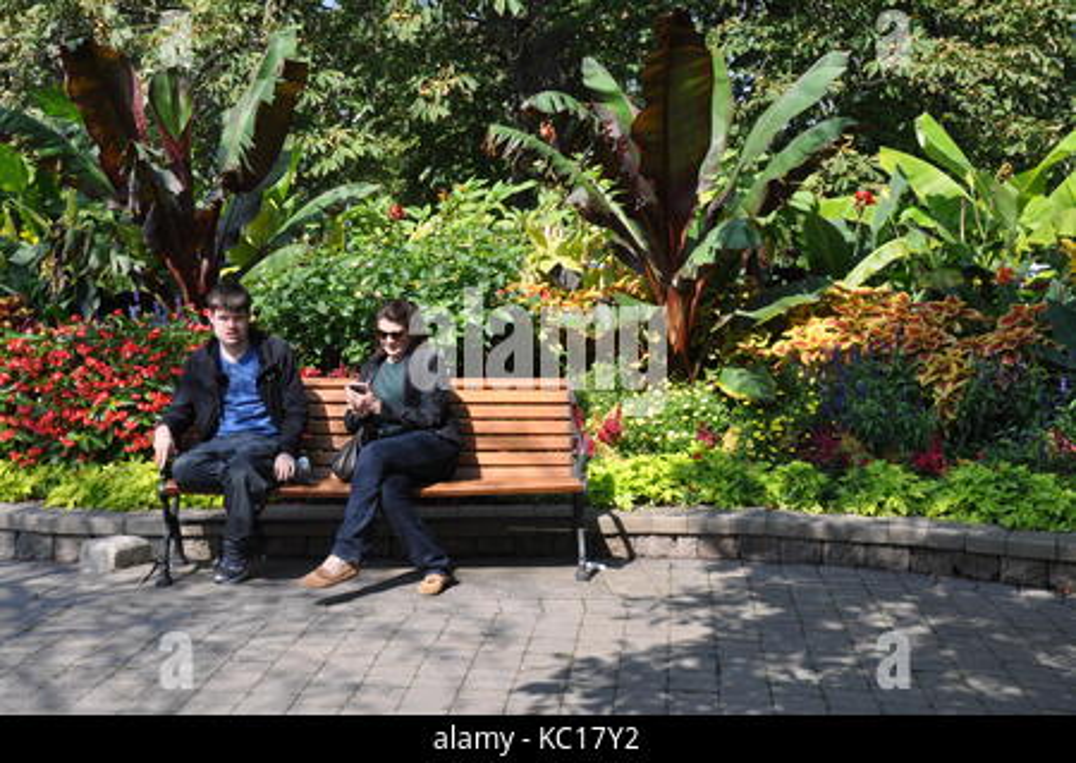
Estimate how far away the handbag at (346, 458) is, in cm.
653.5
